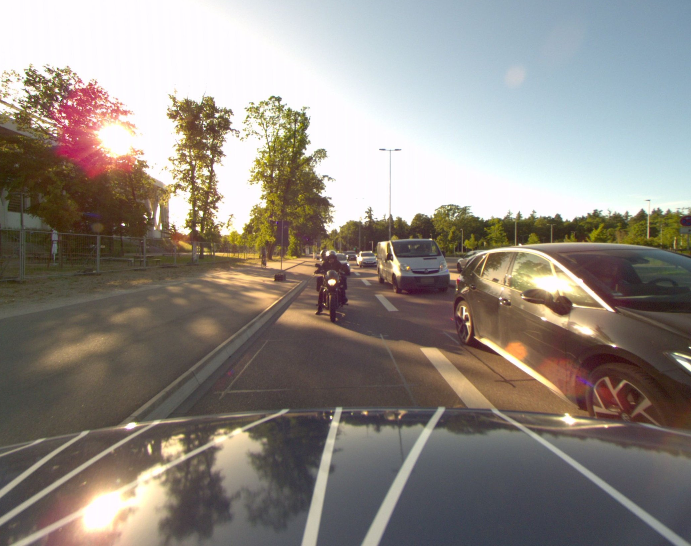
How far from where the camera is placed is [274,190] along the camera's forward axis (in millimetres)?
39001

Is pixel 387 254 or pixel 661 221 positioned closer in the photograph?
pixel 387 254

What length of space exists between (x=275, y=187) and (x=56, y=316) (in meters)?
34.2

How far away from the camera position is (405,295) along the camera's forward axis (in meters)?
11.0

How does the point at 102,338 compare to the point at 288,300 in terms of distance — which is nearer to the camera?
the point at 102,338

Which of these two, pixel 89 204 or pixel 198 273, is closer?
pixel 198 273

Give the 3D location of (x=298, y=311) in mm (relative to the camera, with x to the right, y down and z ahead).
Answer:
(-1364, 1093, 8719)

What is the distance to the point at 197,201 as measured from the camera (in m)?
32.4

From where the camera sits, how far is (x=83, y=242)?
27448 mm

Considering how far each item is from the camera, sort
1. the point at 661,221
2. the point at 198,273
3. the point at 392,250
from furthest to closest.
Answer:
the point at 661,221 > the point at 198,273 > the point at 392,250

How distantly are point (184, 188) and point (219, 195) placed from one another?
12.6 feet

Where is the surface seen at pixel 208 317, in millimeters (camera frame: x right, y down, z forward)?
(-3200, 1026, 7097)

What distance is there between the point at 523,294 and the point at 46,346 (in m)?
7.14

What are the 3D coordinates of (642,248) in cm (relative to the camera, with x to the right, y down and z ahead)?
(2515, -215, 2617)

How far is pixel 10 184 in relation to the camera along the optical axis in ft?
81.5

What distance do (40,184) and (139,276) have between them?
64.6 feet

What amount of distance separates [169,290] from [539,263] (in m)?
12.0

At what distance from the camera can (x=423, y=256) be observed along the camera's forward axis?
1113cm

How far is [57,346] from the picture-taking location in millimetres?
4878

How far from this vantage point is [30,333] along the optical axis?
18.0 ft

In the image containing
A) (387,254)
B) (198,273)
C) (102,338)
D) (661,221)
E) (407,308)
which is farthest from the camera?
(661,221)

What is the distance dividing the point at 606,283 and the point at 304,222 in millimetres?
51348

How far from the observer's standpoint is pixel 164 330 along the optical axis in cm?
586
